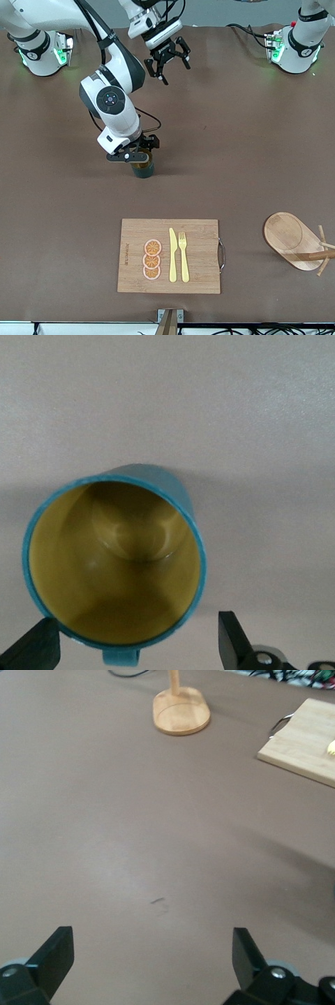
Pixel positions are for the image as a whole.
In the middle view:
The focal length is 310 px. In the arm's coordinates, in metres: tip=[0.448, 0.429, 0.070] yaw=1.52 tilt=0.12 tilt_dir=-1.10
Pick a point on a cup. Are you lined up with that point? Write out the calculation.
Cup: pixel (114, 558)
Going straight down, the gripper lands at: (138, 620)
Offset right in the picture ≈ -0.023 m
Offset up in the picture ≈ 0.019 m
Picture right, in the arm's axes = (cos(yaw), sin(yaw)) = (cos(1.52), sin(1.52)) = (0.051, 0.999)
Picture up, in the arm's axes = (-sin(yaw), cos(yaw)) = (-0.999, 0.051)
Move = offset right × picture right + offset up × picture up = -0.023 × (0.051, 0.999) + 0.019 × (-0.999, 0.051) = (-0.020, -0.022) m
New position = tip + move = (0.448, 0.429) + (-0.020, -0.022) = (0.428, 0.407) m
Length of the move = √((-0.020)² + (-0.022)²) = 0.030 m
Lined up (within 0.02 m)? 0.030 ≥ 0.02, so no
